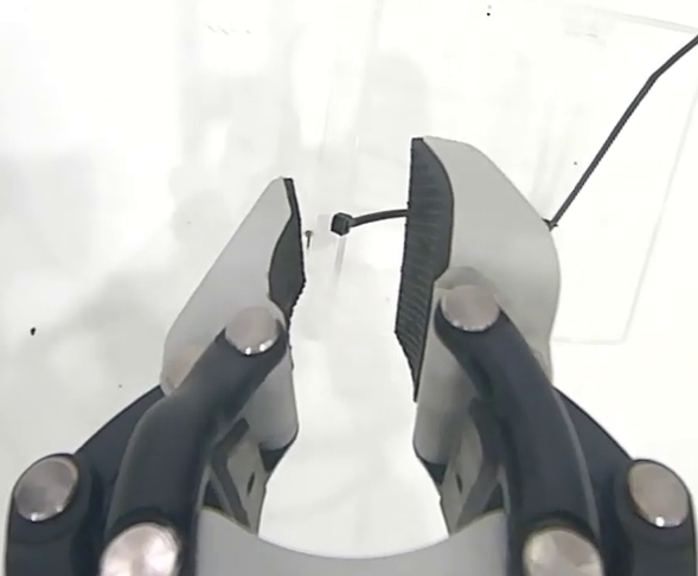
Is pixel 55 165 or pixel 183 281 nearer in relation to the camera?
pixel 55 165

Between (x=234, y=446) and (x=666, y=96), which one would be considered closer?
(x=234, y=446)

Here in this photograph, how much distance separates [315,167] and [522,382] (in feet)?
0.389

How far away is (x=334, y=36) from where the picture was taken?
16.3 centimetres

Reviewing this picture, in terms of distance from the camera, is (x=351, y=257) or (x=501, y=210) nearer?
(x=501, y=210)

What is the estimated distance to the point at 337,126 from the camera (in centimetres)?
17.7

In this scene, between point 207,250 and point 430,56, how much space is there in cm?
9.4

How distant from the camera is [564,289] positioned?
218 mm

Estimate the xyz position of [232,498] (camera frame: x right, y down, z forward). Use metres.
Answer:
(-0.015, 0.026, 0.082)

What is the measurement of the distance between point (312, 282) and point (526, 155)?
3.35 inches

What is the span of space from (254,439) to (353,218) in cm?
11.4

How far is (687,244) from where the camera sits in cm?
21.9

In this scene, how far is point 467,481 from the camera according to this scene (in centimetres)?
8.5

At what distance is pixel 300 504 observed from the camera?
24.1cm

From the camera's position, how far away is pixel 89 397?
0.206 m

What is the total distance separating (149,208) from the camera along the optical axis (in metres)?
0.180

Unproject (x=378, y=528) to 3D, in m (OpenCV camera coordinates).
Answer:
(0.011, 0.091, 0.253)
